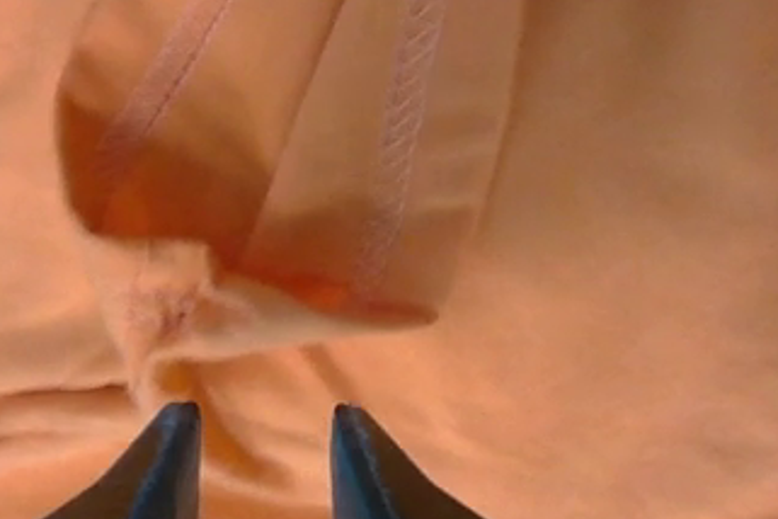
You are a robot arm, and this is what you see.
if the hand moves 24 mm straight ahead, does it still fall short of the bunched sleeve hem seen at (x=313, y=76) yes
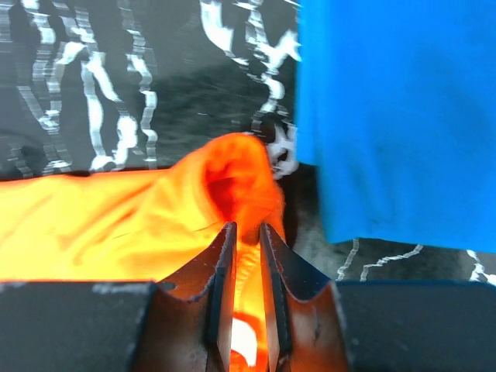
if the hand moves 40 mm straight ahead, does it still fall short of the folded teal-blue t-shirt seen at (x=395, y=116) no
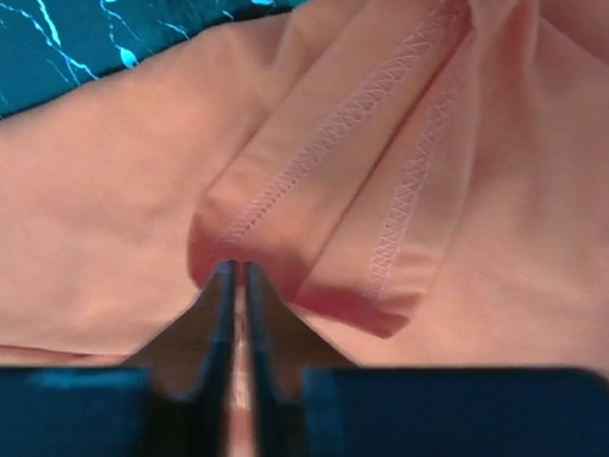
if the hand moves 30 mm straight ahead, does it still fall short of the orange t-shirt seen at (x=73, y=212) yes
